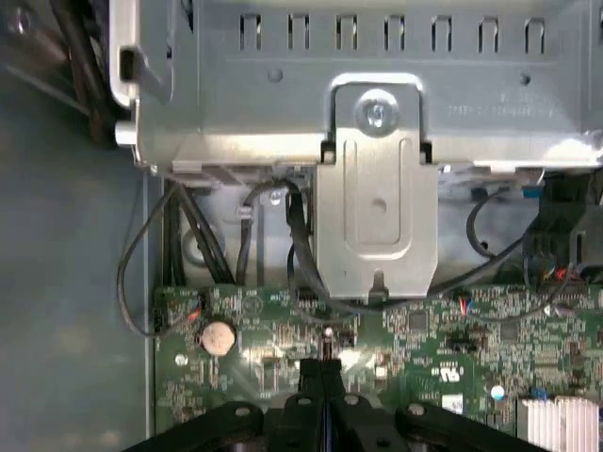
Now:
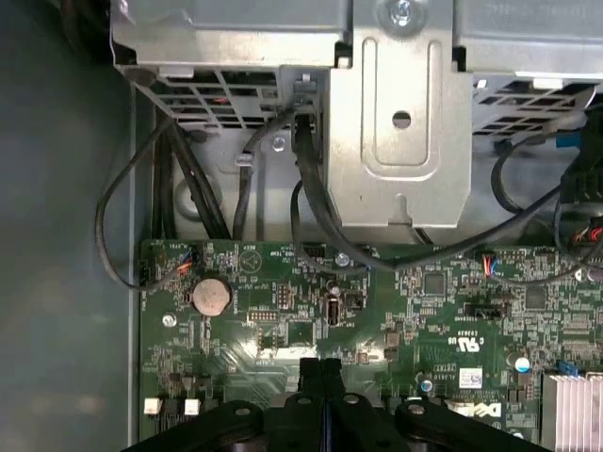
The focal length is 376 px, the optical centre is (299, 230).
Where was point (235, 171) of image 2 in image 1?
[236, 221]
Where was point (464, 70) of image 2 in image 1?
[431, 161]
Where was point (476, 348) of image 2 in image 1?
[456, 378]
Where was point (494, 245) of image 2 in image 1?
[470, 286]
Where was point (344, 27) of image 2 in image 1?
[328, 129]
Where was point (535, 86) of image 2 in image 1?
[492, 170]
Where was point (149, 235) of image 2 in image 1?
[160, 282]
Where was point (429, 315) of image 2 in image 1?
[413, 349]
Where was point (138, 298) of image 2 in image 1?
[153, 339]
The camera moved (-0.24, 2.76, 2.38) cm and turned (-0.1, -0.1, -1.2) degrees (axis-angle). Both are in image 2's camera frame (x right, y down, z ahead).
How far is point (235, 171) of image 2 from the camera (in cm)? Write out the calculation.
Same point in image 1: (236, 221)
Lens distortion: small
Without the rotation = (236, 221) rotated by (0.1, 0.1, 1.2) degrees = (237, 219)
Parallax in y = 219 − 171 = 48 px
Pixels from centre = 219 − 230 = -11 px
Depth = (focal length × move down − pixels from centre × move ahead) / parallax = (376 × 2.76 − (-11) × 2.38) / 48 = (1037.76 − (-26.18)) / 48 = 1063.94 / 48 = 22.2 cm
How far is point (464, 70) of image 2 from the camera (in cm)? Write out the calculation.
Same point in image 1: (431, 161)
Lens distortion: small
Without the rotation = (431, 161) rotated by (0.1, 0.1, 1.2) degrees = (433, 163)
Parallax in y = 163 − 70 = 93 px
Pixels from centre = 163 − 230 = -67 px
Depth = (focal length × move down − pixels from centre × move ahead) / parallax = (376 × 2.76 − (-67) × 2.38) / 93 = (1037.76 − (-159.46)) / 93 = 1197.22 / 93 = 12.9 cm
